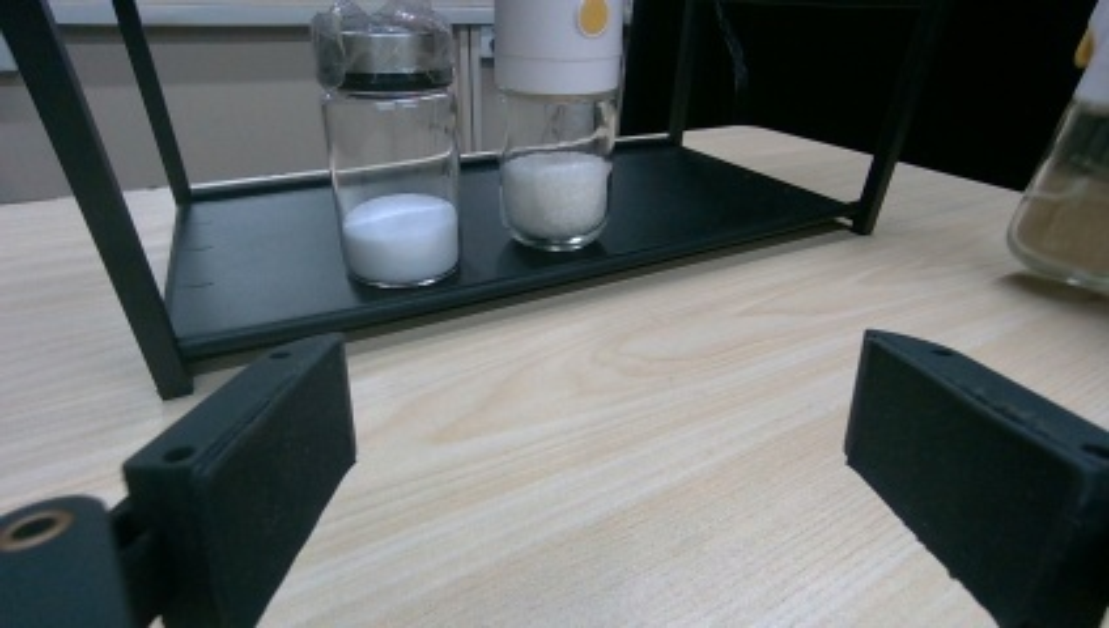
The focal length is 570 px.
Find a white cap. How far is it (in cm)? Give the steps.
Position in the image: (561, 35)
Opposite edges: (495, 47), (621, 47)
Size in the image = 621 - 495 = 126 px
Physical size ≈ 5.6 cm
Depth = focal length · physical size / size in the image = 570 · 5.6 / 126 = 25.3 cm
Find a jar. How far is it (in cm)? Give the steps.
Position in the image: (391, 103)
Opposite edges: (330, 162), (456, 155)
Size in the image = √((456 - 330)² + (162 - 155)²) = 126 px
Physical size ≈ 5.2 cm
Depth = focal length · physical size / size in the image = 570 · 5.2 / 126 = 23.5 cm
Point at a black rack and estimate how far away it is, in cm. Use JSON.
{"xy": [260, 289], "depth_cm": 25.9}
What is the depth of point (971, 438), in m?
0.070
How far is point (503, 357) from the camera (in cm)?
23.4
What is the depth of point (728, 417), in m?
0.204
